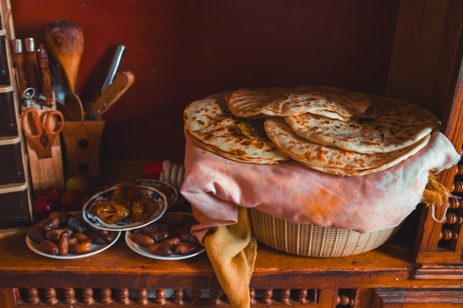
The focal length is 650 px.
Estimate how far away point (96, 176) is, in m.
1.302
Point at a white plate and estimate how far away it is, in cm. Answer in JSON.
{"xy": [71, 255], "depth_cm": 109.2}
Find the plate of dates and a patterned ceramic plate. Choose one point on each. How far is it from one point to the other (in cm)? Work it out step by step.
Plate of dates: pixel (68, 237), depth ≈ 111.3 cm
Patterned ceramic plate: pixel (126, 221), depth ≈ 115.6 cm
Difference across the image ≈ 9.6 cm
Depth difference = 115.6 − 111.3 = 4.3 cm
Straight-line distance = √(difference across the image² + depth difference²) = √(9.6² + 4.3²) = 10.5 cm
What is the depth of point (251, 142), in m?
1.073
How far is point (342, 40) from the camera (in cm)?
129.3
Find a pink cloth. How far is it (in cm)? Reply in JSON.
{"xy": [309, 189], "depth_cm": 101.7}
